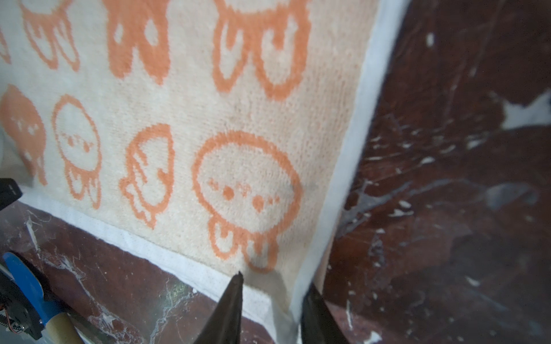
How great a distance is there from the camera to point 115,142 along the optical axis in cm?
10.7

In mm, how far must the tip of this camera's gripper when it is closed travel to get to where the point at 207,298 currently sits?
58

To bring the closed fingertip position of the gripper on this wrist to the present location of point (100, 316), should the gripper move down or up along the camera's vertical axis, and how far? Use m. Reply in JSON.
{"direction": "down", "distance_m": 0.090}

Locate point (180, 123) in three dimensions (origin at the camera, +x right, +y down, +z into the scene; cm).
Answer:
(-3.9, -2.1, 8.7)

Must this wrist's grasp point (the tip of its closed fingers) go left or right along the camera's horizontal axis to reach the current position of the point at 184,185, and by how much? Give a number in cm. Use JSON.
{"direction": "left", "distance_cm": 4.1}

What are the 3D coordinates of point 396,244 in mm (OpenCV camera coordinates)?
(50, 26, 76)

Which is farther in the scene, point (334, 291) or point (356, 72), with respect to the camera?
point (334, 291)

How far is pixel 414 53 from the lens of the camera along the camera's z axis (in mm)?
59

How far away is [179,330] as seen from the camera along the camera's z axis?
0.152 meters

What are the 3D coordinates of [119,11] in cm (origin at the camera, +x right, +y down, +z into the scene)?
(-6.4, -6.5, 8.3)

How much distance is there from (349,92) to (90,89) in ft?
0.419

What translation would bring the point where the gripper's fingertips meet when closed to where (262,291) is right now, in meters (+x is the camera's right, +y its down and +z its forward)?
(-0.002, 0.006, 0.004)

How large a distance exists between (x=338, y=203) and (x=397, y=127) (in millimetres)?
32

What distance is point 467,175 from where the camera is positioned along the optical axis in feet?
0.206

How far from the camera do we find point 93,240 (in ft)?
0.531

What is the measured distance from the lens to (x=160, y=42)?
0.261ft

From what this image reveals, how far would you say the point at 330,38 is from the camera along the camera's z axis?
0.199 feet

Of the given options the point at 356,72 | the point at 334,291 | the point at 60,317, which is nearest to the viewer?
the point at 356,72

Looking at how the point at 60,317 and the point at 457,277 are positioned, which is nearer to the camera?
the point at 457,277

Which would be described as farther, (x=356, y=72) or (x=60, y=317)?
(x=60, y=317)

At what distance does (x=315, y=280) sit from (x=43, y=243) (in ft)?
0.928

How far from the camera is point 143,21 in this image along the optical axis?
80mm

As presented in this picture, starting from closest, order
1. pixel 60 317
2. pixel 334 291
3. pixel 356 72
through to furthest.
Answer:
pixel 356 72, pixel 334 291, pixel 60 317

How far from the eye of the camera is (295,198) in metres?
0.079

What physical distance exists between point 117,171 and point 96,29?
0.219 ft

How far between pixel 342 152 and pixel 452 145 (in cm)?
3.3
